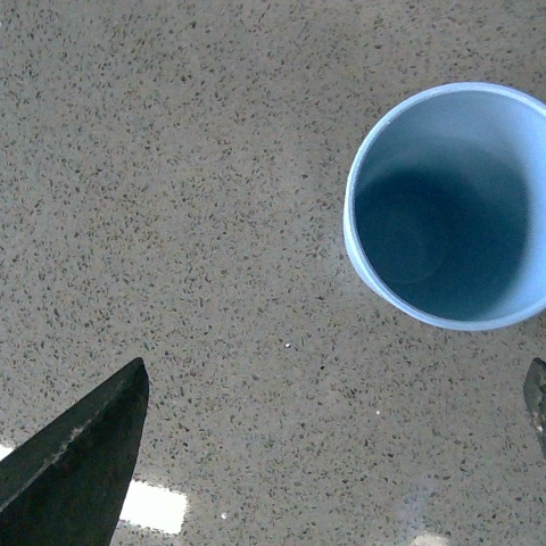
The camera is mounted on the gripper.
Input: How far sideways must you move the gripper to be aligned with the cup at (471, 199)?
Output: right by 76 millimetres
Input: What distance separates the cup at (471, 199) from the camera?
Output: 211 millimetres
